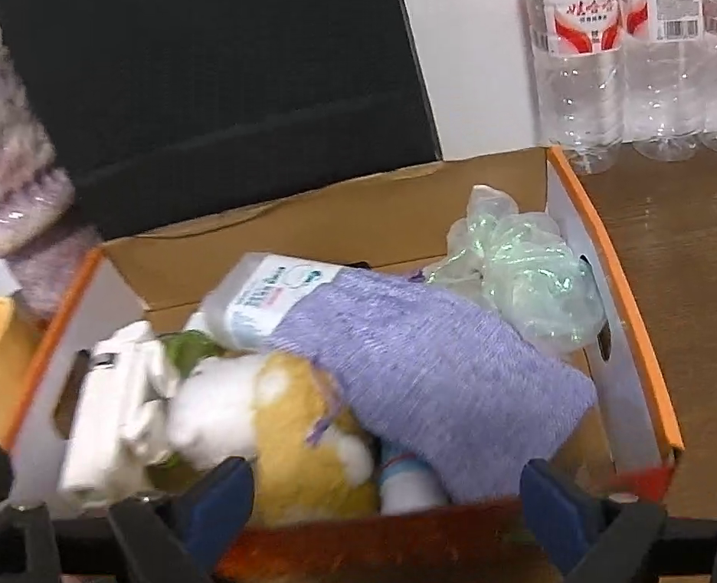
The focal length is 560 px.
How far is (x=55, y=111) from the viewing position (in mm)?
330

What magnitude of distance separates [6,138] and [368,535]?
376 mm

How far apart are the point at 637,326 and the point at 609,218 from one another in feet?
0.615

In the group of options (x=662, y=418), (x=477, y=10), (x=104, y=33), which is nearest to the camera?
(x=662, y=418)

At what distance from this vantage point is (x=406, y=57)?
0.299 metres

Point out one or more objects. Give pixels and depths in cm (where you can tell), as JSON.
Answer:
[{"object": "black paper bag", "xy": [205, 26], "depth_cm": 29.3}, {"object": "orange-edged cardboard box", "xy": [634, 310], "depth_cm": 21.5}, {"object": "purple vase", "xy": [6, 187], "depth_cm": 37.0}, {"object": "clear labelled bottle", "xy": [266, 291]}, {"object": "purple cloth", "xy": [435, 363], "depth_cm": 24.4}, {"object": "crumpled greenish plastic bag", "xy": [519, 271], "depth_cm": 28.5}]

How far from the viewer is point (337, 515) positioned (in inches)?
8.58

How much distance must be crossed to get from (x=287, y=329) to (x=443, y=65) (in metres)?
0.276

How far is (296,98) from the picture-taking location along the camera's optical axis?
1.057 feet

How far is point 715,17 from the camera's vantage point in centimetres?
31.7

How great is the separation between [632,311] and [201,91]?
0.869 feet

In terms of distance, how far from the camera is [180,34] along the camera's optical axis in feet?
0.975

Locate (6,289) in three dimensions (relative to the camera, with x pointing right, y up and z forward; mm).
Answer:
(-423, 10, 593)

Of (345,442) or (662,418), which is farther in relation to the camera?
(345,442)

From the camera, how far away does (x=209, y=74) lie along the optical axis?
31.4 cm

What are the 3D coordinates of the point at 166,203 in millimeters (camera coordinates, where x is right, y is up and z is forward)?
(-132, 62, 377)

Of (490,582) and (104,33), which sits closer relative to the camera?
(490,582)

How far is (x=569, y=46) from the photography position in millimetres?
345
